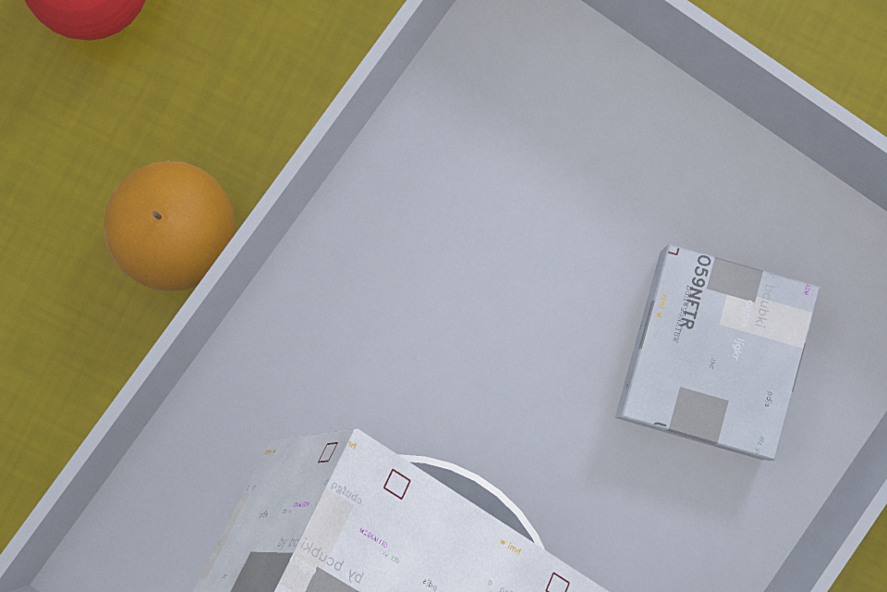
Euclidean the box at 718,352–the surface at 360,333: 6.8 in
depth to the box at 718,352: 27.6 in
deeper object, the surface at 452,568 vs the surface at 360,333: The surface at 360,333
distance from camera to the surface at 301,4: 29.5 in
